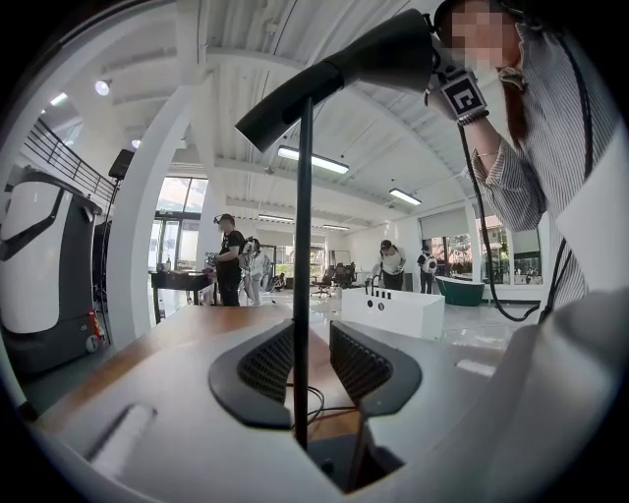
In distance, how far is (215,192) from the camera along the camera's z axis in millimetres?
3095

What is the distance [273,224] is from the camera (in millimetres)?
5247

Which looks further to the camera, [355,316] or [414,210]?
[414,210]

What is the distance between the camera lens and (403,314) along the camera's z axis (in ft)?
4.988

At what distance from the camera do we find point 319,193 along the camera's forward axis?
3.722m

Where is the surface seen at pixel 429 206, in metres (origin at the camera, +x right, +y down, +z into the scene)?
(3.741, -1.422, 4.018)

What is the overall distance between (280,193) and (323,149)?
1.840 meters

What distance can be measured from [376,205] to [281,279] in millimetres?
4041

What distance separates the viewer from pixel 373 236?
18.534 ft

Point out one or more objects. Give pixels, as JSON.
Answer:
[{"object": "lamp stem", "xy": [303, 195]}]

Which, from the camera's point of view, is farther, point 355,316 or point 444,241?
point 444,241

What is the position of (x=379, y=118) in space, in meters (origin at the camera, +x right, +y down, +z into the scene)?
(0.818, -1.663, 1.410)

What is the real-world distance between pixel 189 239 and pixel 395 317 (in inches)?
266.74

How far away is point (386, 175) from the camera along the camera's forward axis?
2804 mm

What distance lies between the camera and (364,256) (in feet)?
19.125

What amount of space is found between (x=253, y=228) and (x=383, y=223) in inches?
192.64

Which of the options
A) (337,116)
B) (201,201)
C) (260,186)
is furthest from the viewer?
(201,201)

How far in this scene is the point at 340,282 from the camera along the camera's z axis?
17.585 ft
